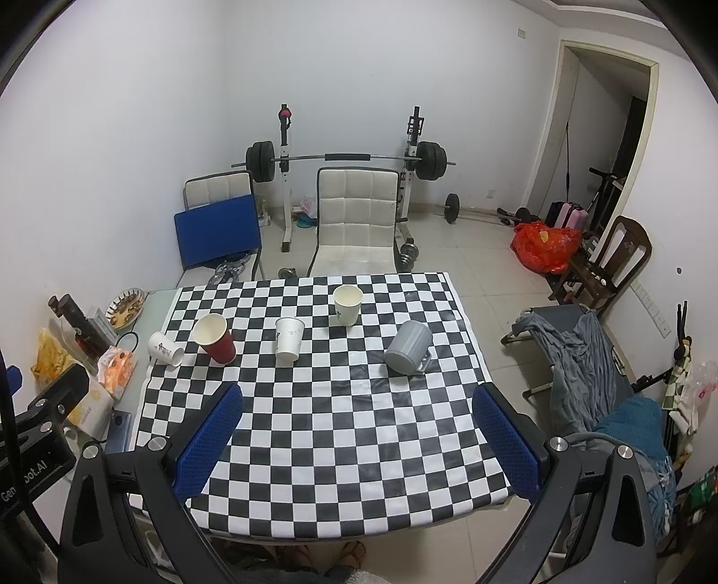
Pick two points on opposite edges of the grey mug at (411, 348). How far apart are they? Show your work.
Real size ≈ 13.3 cm
Opposite edges: (397, 373), (426, 324)
Size in pixels = sqrt((426 - 397)^2 + (373 - 324)^2) = 57 px
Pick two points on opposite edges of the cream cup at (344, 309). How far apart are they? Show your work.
Real size ≈ 10.6 cm
Opposite edges: (341, 325), (350, 284)
Size in pixels = sqrt((350 - 341)^2 + (325 - 284)^2) = 42 px
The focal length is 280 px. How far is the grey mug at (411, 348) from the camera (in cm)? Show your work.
Depth = focal length * real size / size in pixels = 280 * 13.3 / 57 = 65.3 cm
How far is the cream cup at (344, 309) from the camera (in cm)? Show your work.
Depth = focal length * real size / size in pixels = 280 * 10.6 / 42 = 70.7 cm
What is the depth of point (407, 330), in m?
0.63
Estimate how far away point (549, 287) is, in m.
2.02
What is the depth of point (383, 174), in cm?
123.5
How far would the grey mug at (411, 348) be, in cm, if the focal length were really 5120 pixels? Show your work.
Depth = focal length * real size / size in pixels = 5120 * 13.3 / 57 = 1194.7 cm
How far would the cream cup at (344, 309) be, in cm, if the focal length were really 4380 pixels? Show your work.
Depth = focal length * real size / size in pixels = 4380 * 10.6 / 42 = 1105.4 cm
